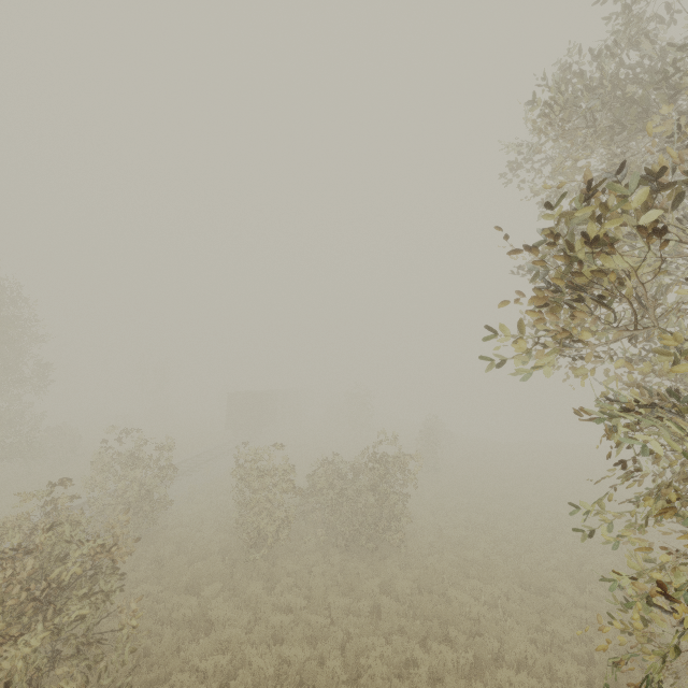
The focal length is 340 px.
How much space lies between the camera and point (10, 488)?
62.2ft

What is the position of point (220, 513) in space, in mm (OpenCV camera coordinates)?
(-5803, 7983, 16219)

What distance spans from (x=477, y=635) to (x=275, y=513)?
7202mm

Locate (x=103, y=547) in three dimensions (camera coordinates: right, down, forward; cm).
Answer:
(-504, 427, 721)

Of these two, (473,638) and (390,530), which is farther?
(390,530)

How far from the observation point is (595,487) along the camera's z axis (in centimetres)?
2355

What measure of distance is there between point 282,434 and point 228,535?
2502 cm

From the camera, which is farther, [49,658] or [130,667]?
[130,667]

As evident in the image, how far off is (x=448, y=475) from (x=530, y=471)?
6.94m

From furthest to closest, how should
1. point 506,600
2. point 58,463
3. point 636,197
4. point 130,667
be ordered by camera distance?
point 58,463 → point 506,600 → point 130,667 → point 636,197

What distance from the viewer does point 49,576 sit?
6195 millimetres

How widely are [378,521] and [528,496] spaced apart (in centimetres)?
1399

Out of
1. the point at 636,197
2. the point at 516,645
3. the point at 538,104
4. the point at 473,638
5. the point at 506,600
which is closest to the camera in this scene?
the point at 636,197

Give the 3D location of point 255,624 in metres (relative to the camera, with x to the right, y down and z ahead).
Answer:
(-2.49, 7.87, 9.67)

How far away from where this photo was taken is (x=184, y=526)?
15641mm

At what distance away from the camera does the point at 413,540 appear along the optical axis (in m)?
14.4

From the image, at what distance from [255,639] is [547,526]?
48.8 ft

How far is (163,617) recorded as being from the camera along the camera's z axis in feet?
31.7

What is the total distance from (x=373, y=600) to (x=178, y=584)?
6.05 metres

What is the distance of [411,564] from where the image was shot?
516 inches

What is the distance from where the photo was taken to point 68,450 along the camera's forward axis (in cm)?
2486

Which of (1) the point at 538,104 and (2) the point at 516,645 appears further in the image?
(2) the point at 516,645
